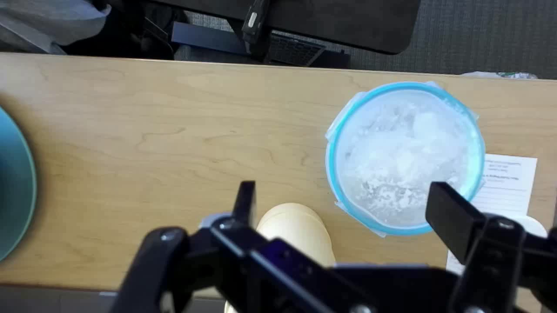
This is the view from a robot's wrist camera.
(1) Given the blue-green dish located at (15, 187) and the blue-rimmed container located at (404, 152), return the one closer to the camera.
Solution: blue-rimmed container
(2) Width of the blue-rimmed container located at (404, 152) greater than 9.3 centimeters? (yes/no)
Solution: yes
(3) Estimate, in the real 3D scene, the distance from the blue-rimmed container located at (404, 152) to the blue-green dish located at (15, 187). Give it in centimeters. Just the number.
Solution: 49.1
